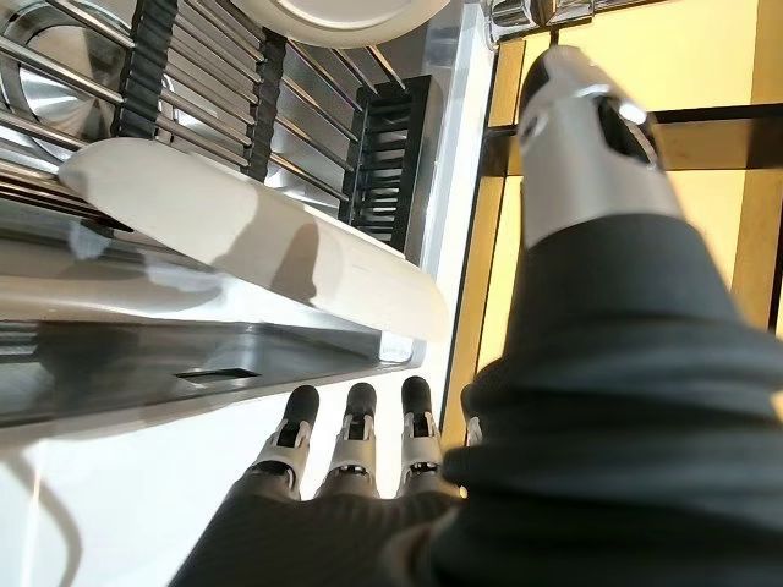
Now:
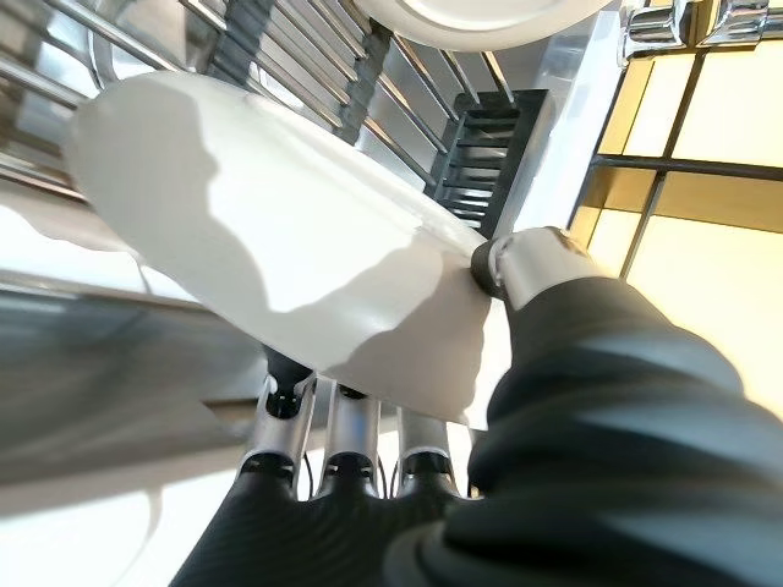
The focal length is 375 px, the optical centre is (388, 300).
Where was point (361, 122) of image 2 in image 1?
[274, 120]
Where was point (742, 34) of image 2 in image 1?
[576, 10]
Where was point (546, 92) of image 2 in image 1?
[430, 77]
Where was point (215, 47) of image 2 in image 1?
[127, 63]
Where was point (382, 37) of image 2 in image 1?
[277, 43]
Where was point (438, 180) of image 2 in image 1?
[355, 166]
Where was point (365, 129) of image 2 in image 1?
[282, 128]
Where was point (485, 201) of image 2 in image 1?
[397, 178]
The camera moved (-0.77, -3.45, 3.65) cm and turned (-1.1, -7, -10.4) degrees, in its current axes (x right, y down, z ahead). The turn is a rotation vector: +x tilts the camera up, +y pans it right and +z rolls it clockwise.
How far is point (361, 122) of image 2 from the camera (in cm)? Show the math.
Match in image 1: (274, 120)
Lens distortion: small
With the camera's turn undone = (274, 120) rotated by (1.1, 7, 10.4) degrees = (355, 102)
Disparity in y = 102 − 122 = -20 px
Pixels from centre = 102 − 300 = -198 px
Depth = (focal length × move down − pixels from centre × move ahead) / disparity = (375 × (-3.45) − (-198) × 3.65) / (-20) = (-1293.75 − (-722.7)) / (-20) = -571.05 / (-20) = 28.6 cm
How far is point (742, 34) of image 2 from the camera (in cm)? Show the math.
Match in image 1: (576, 10)
Lens distortion: small
With the camera's turn undone = (576, 10) rotated by (1.1, 7, 10.4) degrees = (698, 21)
Disparity in x = 698 − 742 = -44 px
Pixels from centre = 698 − 388 = 310 px
Depth = (focal length × move right − pixels from centre × move ahead) / disparity = (375 × (-0.77) − 310 × 3.65) / (-44) = (-288.75 − 1131.5) / (-44) = -1420.25 / (-44) = 32.3 cm
